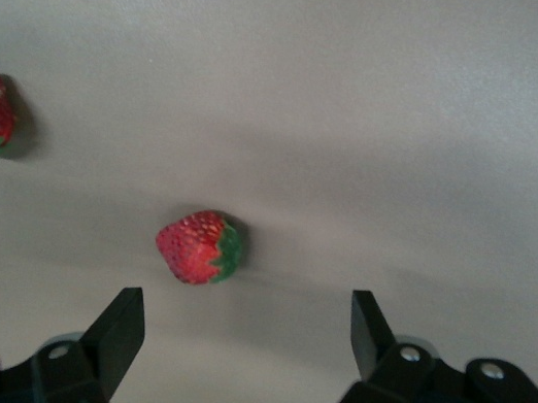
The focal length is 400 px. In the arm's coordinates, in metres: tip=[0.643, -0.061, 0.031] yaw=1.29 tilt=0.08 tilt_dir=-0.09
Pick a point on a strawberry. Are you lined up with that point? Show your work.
Strawberry: pixel (200, 247)
Where the gripper would land: (254, 264)
Offset right in the image ≈ -0.021 m
Offset up in the image ≈ 0.020 m
Image right, in the arm's axes = (cos(yaw), sin(yaw)) = (cos(1.29), sin(1.29)) = (0.277, 0.961)
Image up, in the arm's axes = (-sin(yaw), cos(yaw)) = (-0.961, 0.277)
Move = offset right × image right + offset up × image up = -0.021 × (0.277, 0.961) + 0.020 × (-0.961, 0.277) = (-0.025, -0.015) m
Target = tip + move = (0.643, -0.061) + (-0.025, -0.015) = (0.618, -0.076) m
Distance to move = √((-0.025)² + (-0.015)²) = 0.029 m
Lined up (within 0.02 m)? 0.029 ≥ 0.02, so no
